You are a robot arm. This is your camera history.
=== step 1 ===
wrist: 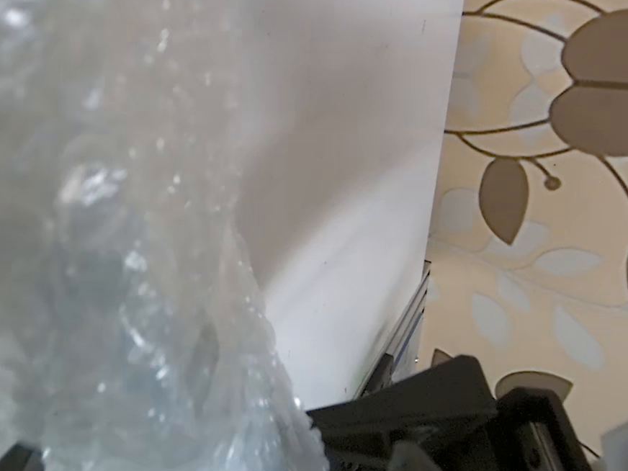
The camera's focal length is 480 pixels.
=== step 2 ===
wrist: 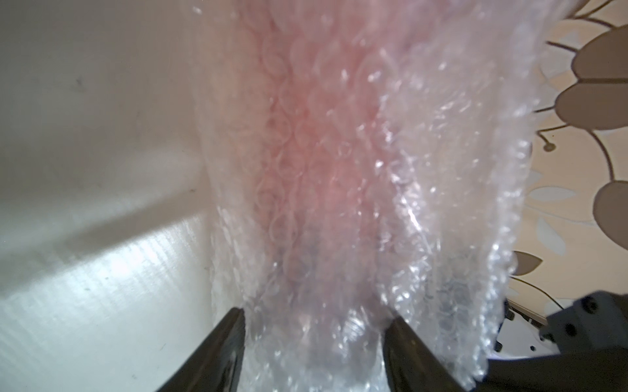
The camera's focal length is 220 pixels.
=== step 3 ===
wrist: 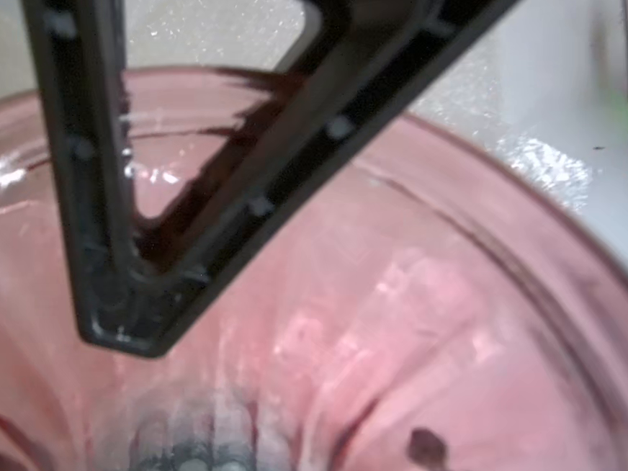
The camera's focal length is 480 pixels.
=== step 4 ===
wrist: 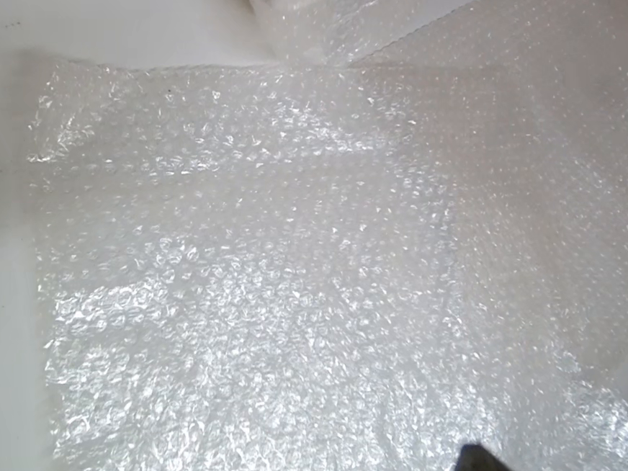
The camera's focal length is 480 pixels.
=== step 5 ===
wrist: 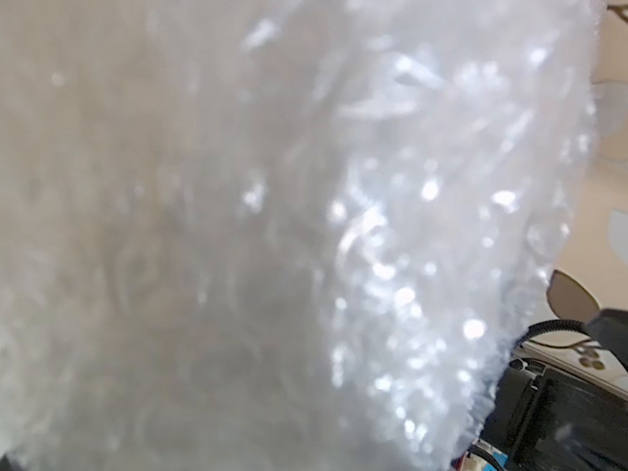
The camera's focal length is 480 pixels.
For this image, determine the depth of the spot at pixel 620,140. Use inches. About 23.7 in
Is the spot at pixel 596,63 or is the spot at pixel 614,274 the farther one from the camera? The spot at pixel 614,274
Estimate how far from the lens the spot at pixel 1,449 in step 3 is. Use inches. About 5.3 in
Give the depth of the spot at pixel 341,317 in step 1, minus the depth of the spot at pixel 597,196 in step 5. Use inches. -10.1 in
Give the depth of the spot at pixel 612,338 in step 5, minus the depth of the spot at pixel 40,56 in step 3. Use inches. 6.4 in
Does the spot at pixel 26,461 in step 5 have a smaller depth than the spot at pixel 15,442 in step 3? Yep
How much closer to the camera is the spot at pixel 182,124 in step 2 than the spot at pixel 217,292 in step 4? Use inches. 7.3 in
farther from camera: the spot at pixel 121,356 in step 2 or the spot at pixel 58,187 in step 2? The spot at pixel 121,356 in step 2
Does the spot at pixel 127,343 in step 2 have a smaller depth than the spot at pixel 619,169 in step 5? Yep
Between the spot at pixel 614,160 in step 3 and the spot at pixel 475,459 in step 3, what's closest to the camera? The spot at pixel 475,459 in step 3
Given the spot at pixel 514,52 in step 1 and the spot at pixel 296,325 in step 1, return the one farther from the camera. The spot at pixel 514,52 in step 1
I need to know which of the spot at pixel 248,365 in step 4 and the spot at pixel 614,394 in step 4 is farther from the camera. The spot at pixel 614,394 in step 4
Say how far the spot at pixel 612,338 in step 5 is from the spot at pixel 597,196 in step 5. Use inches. About 19.1 in
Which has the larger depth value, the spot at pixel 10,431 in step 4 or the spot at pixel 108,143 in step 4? The spot at pixel 108,143 in step 4
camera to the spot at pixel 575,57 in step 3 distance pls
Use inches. About 16.0 in
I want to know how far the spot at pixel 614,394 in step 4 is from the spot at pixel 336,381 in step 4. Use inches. About 9.8 in
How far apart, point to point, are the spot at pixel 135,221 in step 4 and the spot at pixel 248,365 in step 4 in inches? About 4.1 in
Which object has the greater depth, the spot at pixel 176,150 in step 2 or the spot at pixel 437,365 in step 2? The spot at pixel 176,150 in step 2
